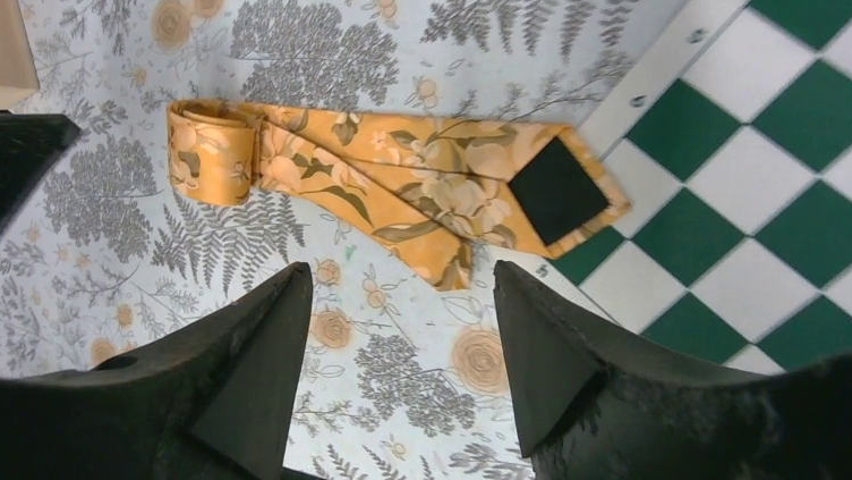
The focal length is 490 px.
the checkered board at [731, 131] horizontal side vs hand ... right
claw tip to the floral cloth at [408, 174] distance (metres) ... 0.15
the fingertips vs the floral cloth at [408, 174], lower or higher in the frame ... lower
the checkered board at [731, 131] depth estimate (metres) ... 0.23
